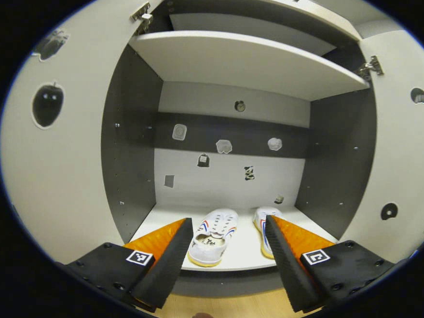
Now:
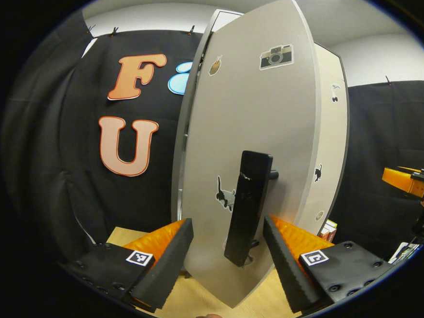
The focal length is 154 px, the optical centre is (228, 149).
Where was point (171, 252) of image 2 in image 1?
on the gripper
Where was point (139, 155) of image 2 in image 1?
hidden
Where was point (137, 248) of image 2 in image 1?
on the gripper
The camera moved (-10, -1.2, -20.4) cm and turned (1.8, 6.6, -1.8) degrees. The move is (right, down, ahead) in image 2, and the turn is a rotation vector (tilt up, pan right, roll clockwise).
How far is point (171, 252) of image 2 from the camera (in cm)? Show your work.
Match in image 1: it moves with the camera, so can't triangulate
Depth ≈ 7.8 cm
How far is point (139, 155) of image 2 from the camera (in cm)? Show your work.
Match in image 1: hidden, so can't triangulate
Depth ≈ 61.9 cm
